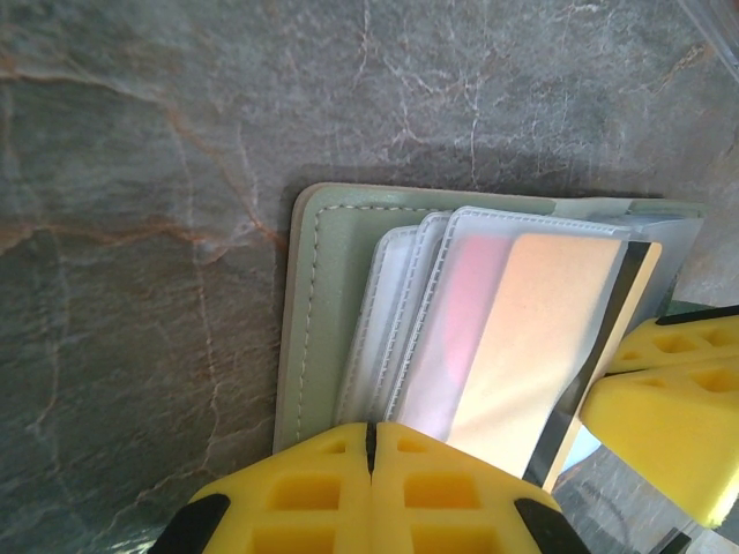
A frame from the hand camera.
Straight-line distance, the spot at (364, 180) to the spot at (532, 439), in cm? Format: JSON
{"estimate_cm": 9.1}
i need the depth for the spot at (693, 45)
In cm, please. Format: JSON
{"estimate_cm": 12.9}
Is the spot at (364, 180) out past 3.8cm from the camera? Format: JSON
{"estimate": true}
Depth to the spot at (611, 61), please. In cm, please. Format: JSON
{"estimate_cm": 10.8}
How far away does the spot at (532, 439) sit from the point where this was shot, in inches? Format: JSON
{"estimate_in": 4.9}
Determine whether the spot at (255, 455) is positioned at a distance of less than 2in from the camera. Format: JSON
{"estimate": false}
